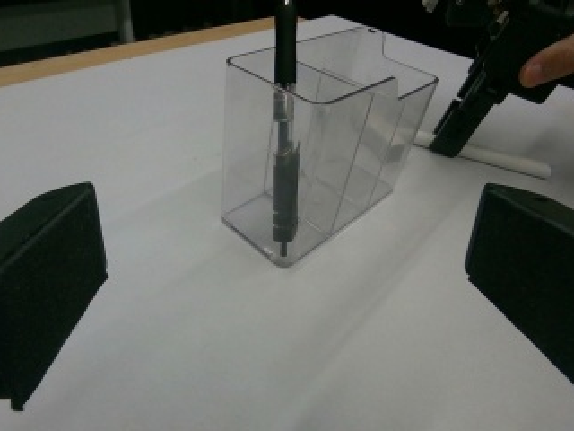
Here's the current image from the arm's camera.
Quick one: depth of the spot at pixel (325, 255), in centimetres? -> Around 24 cm.
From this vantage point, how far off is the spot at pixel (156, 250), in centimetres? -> 22 cm, roughly.
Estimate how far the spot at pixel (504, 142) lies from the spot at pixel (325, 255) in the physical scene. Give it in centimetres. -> Somewhere around 25 cm.
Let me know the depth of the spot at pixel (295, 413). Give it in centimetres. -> 16 cm.
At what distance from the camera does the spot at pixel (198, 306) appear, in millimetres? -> Somewhere near 196 mm.
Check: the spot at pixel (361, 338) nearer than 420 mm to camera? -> yes
